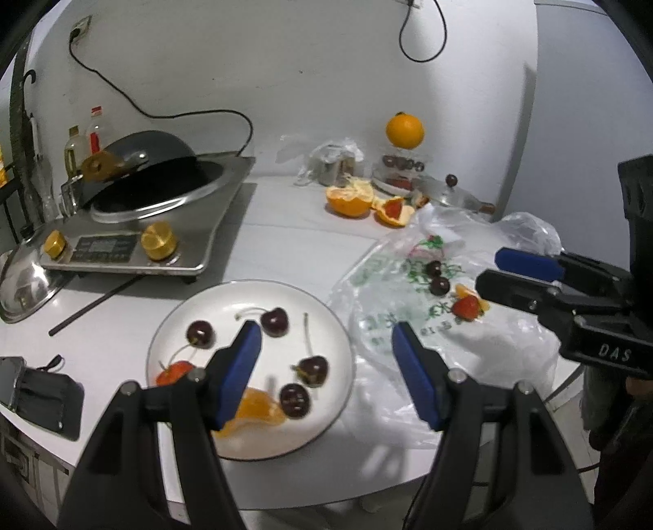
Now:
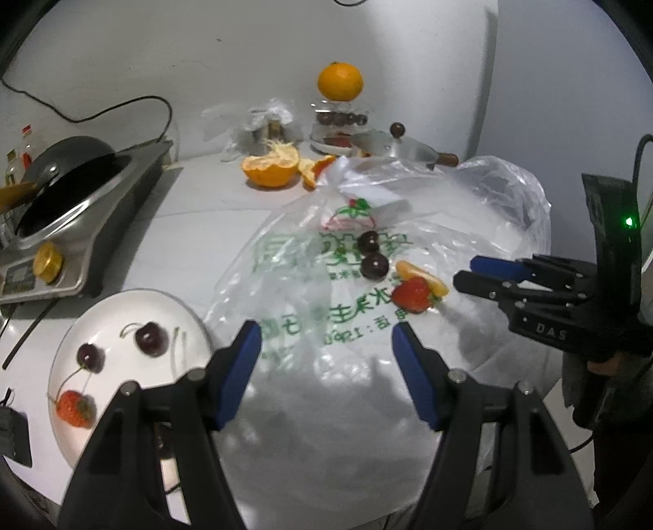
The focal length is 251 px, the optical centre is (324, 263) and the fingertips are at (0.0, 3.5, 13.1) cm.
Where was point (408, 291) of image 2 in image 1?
[463, 305]
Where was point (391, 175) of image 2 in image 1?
[458, 221]
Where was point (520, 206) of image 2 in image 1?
[542, 249]
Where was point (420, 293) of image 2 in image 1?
[472, 307]
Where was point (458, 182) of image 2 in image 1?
[501, 230]
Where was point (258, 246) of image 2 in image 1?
[368, 262]
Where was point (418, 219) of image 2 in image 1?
[469, 255]
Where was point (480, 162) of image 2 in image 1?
[518, 216]
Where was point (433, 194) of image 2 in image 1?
[482, 237]
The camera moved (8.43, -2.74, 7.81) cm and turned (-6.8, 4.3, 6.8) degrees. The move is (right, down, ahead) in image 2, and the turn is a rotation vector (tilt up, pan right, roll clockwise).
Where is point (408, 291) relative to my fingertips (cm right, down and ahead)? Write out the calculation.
Match in image 1: (463, 305)
Lens distortion: too large to triangulate
Depth by eye ≈ 21.7 cm
Right of the camera ≈ 7.6 cm
Down from the camera ≈ 2.5 cm
Offset = (right, down, depth) - fingertips = (7.6, 2.5, 21.7) - (0.0, 3.5, 13.1) = (7.6, -1.0, 8.6) cm
Between the fingers? no
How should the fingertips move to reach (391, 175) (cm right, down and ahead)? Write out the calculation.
Match in image 1: (458, 221)
Lens distortion: too large to triangulate
Depth by eye ≈ 22.9 cm
Right of the camera ≈ 6.5 cm
Down from the camera ≈ -8.6 cm
Offset = (right, down, depth) - fingertips = (6.5, -8.6, 22.9) - (0.0, 3.5, 13.1) = (6.5, -12.1, 9.8) cm
Between the fingers? no
